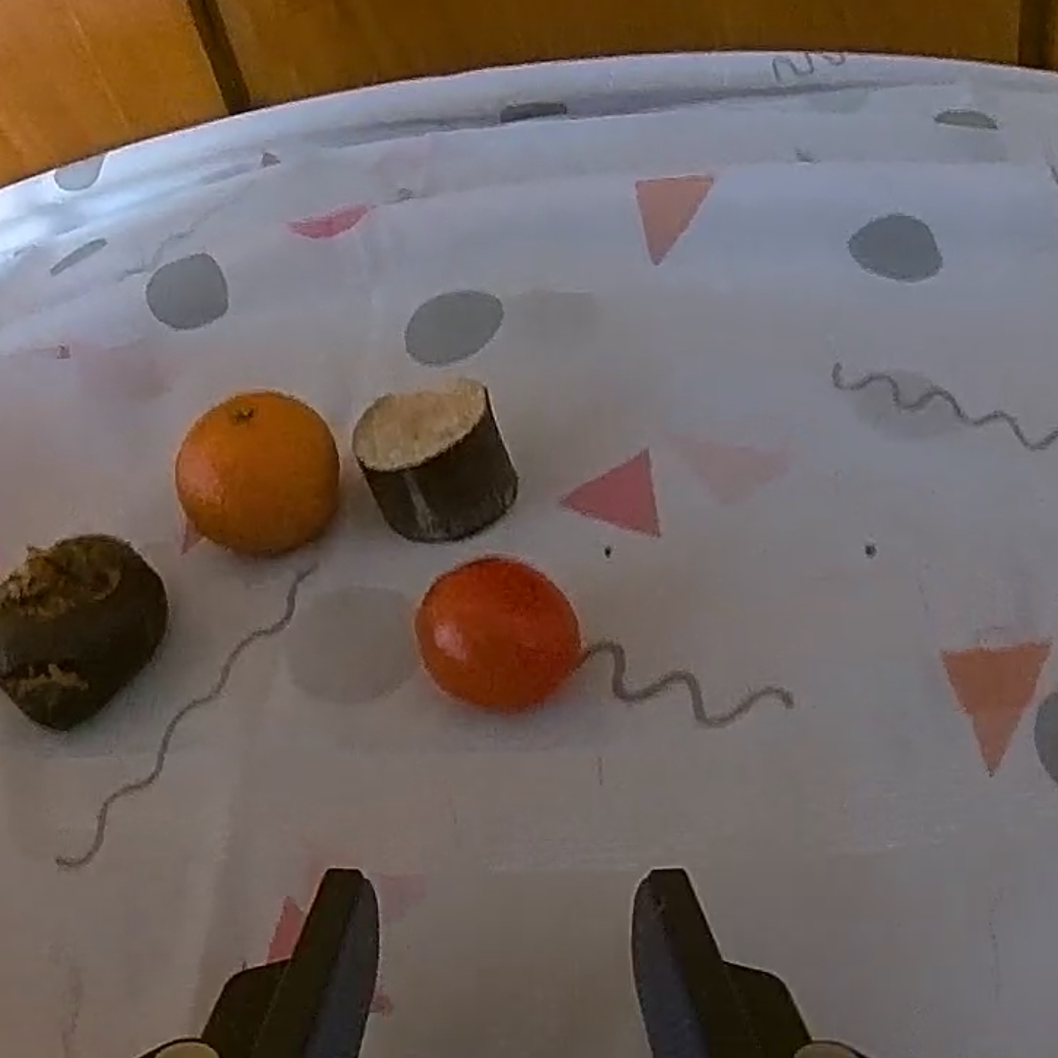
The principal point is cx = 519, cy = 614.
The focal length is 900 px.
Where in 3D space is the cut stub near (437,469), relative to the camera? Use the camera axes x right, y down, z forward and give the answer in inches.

(-0.5, -1.5, 7.5)

